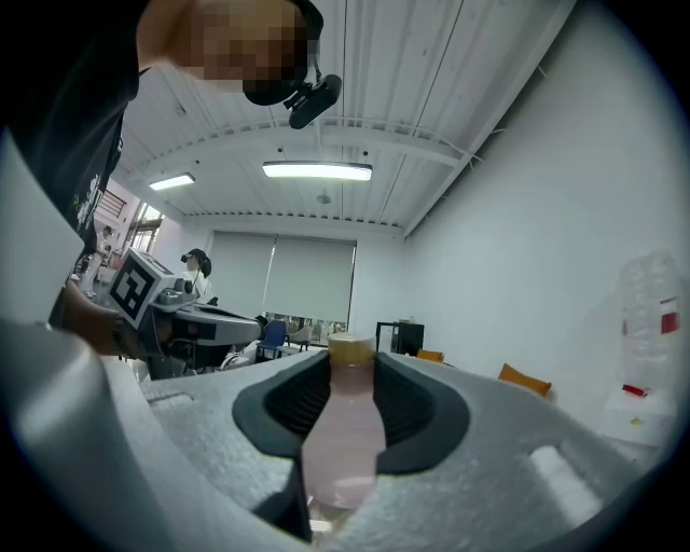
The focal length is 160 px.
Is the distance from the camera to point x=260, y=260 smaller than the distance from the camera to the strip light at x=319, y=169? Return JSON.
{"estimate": false}
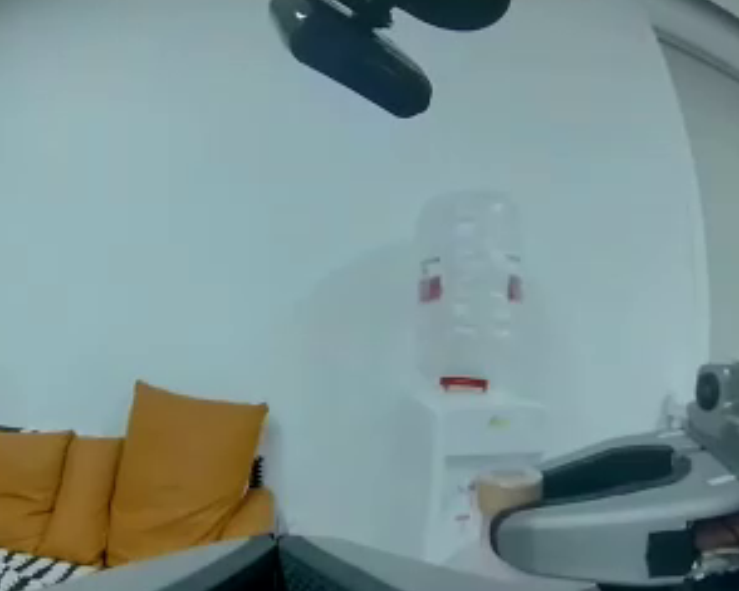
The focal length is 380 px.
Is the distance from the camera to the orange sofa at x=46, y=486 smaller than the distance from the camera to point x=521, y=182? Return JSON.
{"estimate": true}
